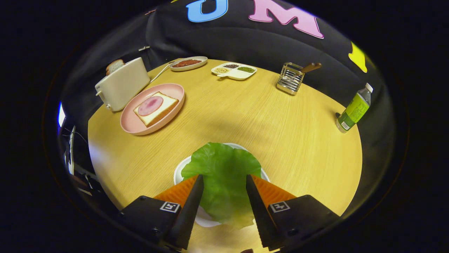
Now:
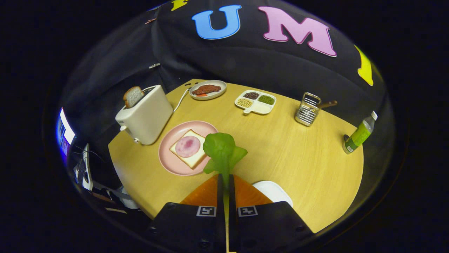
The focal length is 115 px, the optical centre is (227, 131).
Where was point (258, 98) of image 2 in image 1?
[237, 68]
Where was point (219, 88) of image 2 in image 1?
[199, 61]
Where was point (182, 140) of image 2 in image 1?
[148, 100]
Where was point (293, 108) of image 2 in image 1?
[275, 79]
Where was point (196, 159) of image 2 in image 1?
[154, 116]
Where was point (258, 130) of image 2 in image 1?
[231, 93]
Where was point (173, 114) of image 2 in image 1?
[149, 84]
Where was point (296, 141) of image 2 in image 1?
[276, 105]
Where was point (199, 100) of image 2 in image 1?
[177, 71]
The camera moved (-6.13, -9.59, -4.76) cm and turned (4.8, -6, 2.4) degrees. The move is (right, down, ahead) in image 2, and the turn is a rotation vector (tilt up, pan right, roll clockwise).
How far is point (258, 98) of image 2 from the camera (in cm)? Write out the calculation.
Same point in image 1: (237, 68)
Lens distortion: too large to triangulate
Depth by eye ≈ 46.3 cm
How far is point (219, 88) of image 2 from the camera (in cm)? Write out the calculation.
Same point in image 1: (199, 61)
Lens distortion: too large to triangulate
Depth by eye ≈ 56.5 cm
